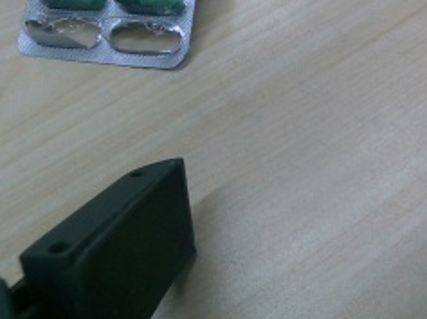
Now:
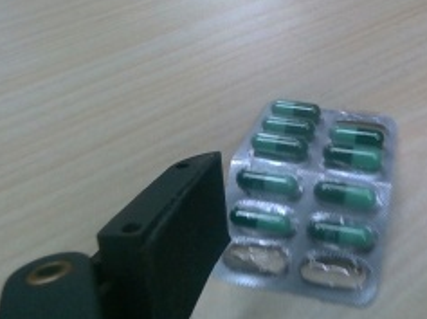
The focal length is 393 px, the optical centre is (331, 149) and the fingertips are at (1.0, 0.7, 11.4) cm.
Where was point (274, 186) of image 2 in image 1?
out of view
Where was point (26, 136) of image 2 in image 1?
out of view
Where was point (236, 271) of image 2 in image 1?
[47, 46]
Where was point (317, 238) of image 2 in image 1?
out of view
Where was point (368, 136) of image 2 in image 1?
out of view
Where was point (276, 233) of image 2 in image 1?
[83, 2]
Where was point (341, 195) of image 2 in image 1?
out of view
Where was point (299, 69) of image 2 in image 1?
out of view
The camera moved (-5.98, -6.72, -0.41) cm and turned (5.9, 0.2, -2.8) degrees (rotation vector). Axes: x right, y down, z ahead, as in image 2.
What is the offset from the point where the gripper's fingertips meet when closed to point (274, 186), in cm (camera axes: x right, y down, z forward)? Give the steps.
In image 1: out of view, so can't triangulate
Depth ≈ 14.0 cm
Right of the camera = (x − centre x) × depth / focal length = (274 − 331) × 14.0 / 393 = -2.0 cm
Down from the camera = (y − centre y) × depth / focal length = (186 − 149) × 14.0 / 393 = 1.3 cm
Offset = (right, down, depth) − fingertips = (-2.0, 1.3, 14.0) − (1.0, 0.7, 11.4) = (-3.0, 0.6, 2.6) cm
Between the fingers? no
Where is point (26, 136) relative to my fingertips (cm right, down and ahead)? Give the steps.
In image 1: out of view, so can't triangulate
Depth ≈ 16.4 cm
Right of the camera ≈ -12.9 cm
Down from the camera ≈ -0.6 cm
Offset = (right, down, depth) − fingertips = (-12.9, -0.6, 16.4) − (1.0, 0.7, 11.4) = (-13.9, -1.3, 5.0) cm
Between the fingers? no
